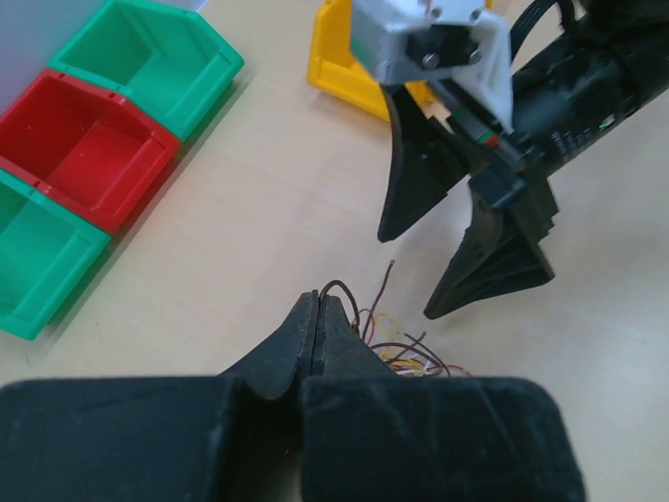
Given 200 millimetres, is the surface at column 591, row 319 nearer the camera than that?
No

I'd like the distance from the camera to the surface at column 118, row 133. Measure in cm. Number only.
49.7

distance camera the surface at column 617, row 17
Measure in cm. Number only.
17.4

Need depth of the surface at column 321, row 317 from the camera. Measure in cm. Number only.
11.7

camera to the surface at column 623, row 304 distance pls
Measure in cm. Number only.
30.4

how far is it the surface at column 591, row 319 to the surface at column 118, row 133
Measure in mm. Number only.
536

